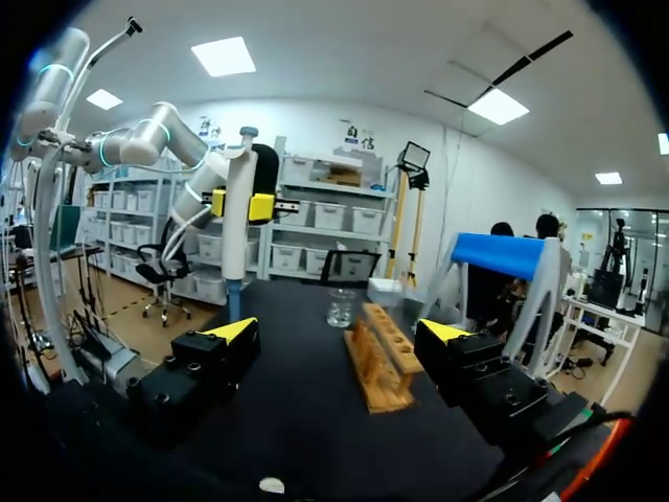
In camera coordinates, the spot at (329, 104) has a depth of 240cm.
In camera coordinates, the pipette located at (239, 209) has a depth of 18cm.
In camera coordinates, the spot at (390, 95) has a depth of 213cm.
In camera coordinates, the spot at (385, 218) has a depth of 220cm.
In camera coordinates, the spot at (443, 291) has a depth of 269cm.
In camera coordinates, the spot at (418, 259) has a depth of 262cm.
